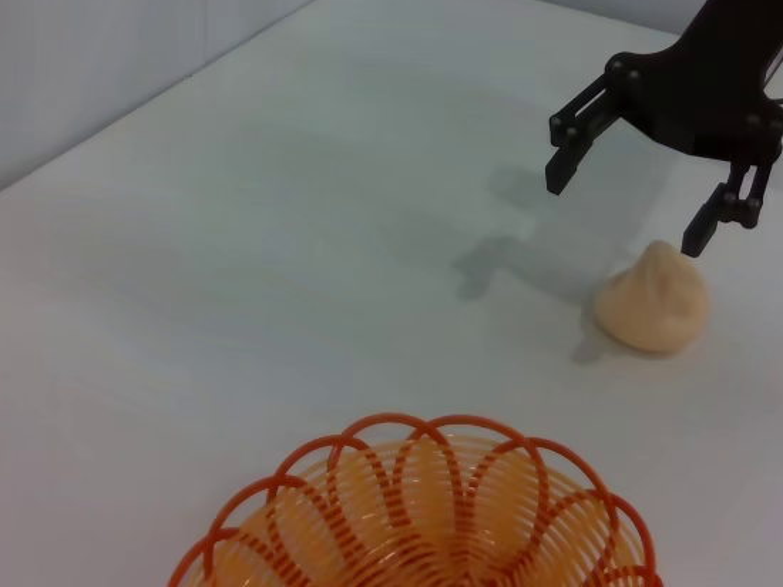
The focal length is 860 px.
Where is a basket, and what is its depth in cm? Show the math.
Location: (477, 505)
Opposite edges: (231, 500), (624, 500)
Apparent size = 624 − 231 = 393 px
True size ≈ 17.0 cm
Distance = focal length × true size / apparent size = 860 × 17.0 / 393 = 37.2 cm
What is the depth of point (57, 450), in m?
0.365
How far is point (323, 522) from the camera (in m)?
0.346
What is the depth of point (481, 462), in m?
0.379
